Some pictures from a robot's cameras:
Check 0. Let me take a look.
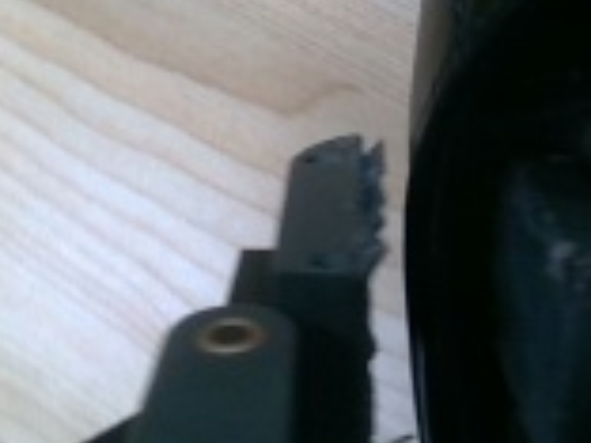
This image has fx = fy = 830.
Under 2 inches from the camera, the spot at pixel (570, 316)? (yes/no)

No

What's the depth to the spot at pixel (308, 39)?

About 7.3 inches

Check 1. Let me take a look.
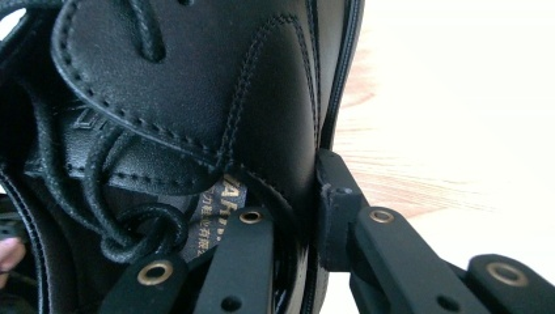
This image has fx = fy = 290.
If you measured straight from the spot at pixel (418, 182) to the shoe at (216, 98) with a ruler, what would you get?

About 8.8 inches

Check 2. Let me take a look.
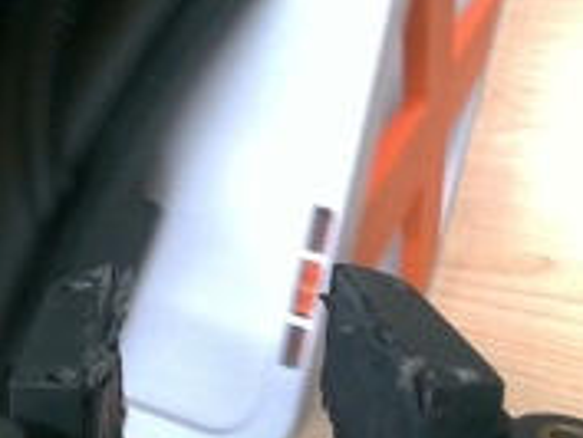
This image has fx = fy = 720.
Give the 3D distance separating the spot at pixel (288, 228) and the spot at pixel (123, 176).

About 1.5 inches

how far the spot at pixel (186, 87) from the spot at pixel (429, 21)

About 2.8 inches

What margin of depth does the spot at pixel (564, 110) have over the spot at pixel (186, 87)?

About 5.5 inches

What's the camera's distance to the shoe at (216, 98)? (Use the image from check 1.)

About 2.4 inches

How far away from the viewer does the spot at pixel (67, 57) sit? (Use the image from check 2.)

About 5.7 inches

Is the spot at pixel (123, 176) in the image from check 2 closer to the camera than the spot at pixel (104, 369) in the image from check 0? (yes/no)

Yes

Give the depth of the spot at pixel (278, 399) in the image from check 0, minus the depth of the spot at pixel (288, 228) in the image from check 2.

-3.8 inches

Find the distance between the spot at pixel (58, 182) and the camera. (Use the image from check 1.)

About 2.7 inches

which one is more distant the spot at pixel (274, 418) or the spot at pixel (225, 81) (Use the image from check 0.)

The spot at pixel (225, 81)

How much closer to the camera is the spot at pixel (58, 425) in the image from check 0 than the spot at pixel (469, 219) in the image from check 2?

3.7 inches

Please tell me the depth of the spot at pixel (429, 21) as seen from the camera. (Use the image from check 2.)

About 8.1 inches

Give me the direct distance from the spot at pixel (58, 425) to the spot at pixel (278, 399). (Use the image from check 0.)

About 7.0 inches

